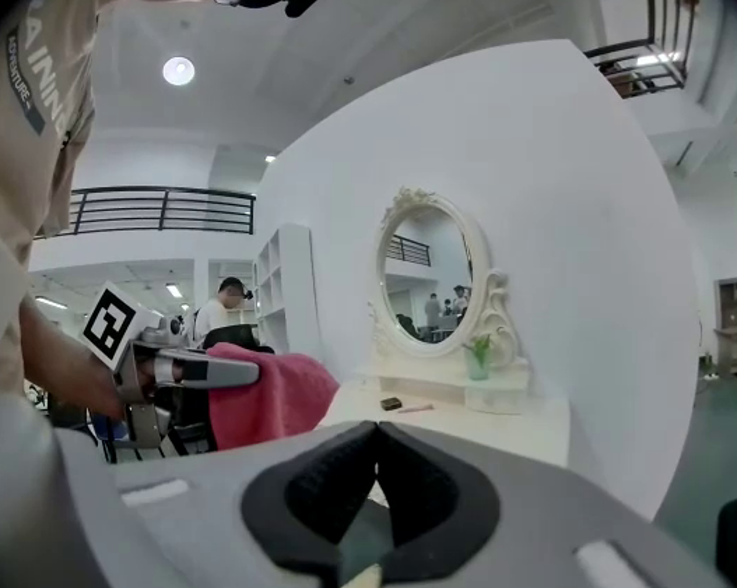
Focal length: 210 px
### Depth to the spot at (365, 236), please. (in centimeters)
The camera is separated from the spot at (365, 236) by 117.5cm.

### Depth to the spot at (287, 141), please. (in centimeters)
The camera is separated from the spot at (287, 141) by 419.5cm.

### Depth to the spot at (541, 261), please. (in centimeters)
The camera is separated from the spot at (541, 261) by 54.2cm.

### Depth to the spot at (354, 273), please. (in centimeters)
The camera is separated from the spot at (354, 273) by 125.6cm.

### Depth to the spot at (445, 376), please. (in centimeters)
The camera is separated from the spot at (445, 376) by 67.7cm.

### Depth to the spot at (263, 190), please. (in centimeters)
The camera is separated from the spot at (263, 190) by 310.8cm.

